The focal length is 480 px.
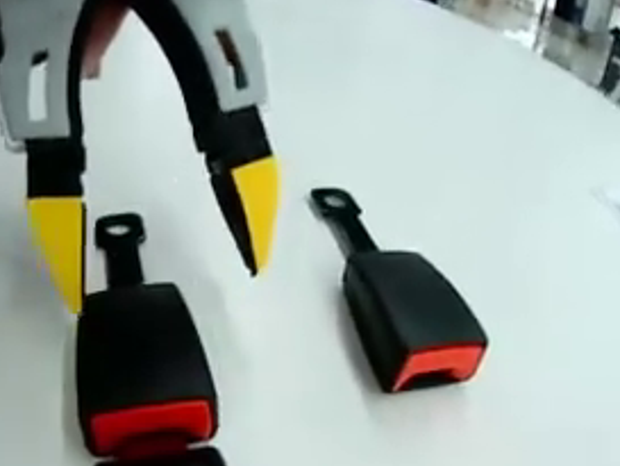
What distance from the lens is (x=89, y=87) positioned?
43.4 cm

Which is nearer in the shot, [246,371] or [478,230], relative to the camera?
[246,371]

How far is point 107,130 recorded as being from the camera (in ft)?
1.175

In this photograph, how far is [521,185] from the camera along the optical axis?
42.0 centimetres

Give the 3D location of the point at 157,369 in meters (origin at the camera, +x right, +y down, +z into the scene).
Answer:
(-0.052, 0.047, 0.154)

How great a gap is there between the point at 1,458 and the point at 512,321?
0.270 m

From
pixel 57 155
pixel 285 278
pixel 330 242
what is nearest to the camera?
pixel 57 155

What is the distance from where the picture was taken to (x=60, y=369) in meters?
0.178

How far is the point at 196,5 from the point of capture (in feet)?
0.556

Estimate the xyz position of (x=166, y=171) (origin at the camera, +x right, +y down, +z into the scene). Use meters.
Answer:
(-0.095, -0.043, 0.316)

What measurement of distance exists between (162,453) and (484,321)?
0.628 ft

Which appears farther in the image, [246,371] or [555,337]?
[555,337]

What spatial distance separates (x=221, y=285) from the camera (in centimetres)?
23.8

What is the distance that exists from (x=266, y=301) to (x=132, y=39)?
0.512 m

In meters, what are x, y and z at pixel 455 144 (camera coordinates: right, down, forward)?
(0.145, -0.089, 0.455)

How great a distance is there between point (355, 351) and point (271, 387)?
47mm

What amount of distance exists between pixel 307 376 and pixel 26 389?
0.122m

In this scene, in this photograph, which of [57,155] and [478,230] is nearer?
[57,155]

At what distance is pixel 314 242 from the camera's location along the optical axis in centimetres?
28.1

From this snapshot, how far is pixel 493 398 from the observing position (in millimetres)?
216

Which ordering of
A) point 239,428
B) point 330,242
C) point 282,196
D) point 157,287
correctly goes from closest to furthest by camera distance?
point 239,428, point 157,287, point 330,242, point 282,196

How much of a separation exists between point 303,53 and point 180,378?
54.6 cm

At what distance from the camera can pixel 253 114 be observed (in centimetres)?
18.7
